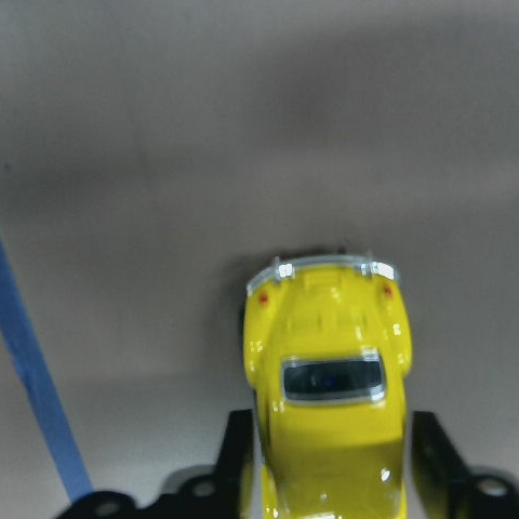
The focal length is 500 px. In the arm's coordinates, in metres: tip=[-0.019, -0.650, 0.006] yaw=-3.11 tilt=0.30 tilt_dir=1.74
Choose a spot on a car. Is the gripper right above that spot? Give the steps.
Car: pixel (325, 321)
Spot straight below the gripper: (324, 405)
Gap right in the image ~ -0.002 m
Gap up in the image ~ 0.049 m
Image right, in the arm's axes = (cos(yaw), sin(yaw)) = (cos(-3.11), sin(-3.11)) = (-1.000, -0.032)
Image up, in the arm's axes = (-sin(yaw), cos(yaw)) = (0.032, -1.000)
Move = gap right * image right + gap up * image up = -0.002 * (-1.000, -0.032) + 0.049 * (0.032, -1.000) = (0.004, -0.049) m
Goal = tip + move = (-0.019, -0.650) + (0.004, -0.049) = (-0.015, -0.699) m
Length of the move = sqrt(0.004**2 + (-0.049)**2) = 0.049 m
Lined up (within 0.02 m)? 0.049 >= 0.02, so no
